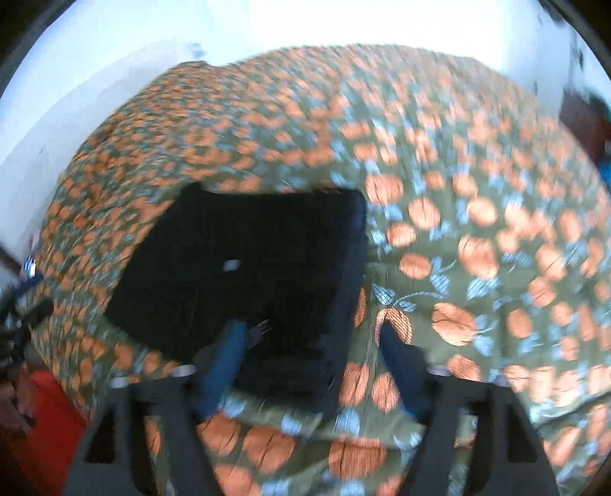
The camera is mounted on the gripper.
1. From where this photo was taken, how far away is pixel (452,214)?
0.237m
2. How far does the camera sit from pixel (450,239)?
0.223m
3. Next: pixel (483,235) or pixel (219,158), which is closer to the camera?
pixel (483,235)
4. the depth at pixel (469,221)?
0.228m
5. Camera distance of pixel (489,257)?
0.201m
6. Estimate the camera's range to pixel (220,165).
0.406m
